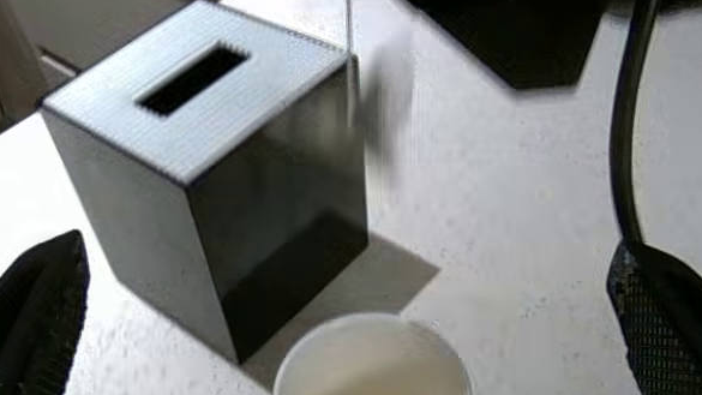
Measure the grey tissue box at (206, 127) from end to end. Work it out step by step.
Actual size ≈ 19.0 cm
Edges: (145, 34), (315, 294)
Size in pixels = √((315 − 145)² + (294 − 34)²) = 311 px
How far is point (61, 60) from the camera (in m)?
1.52
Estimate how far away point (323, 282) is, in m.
0.52
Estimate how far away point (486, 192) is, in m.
0.56
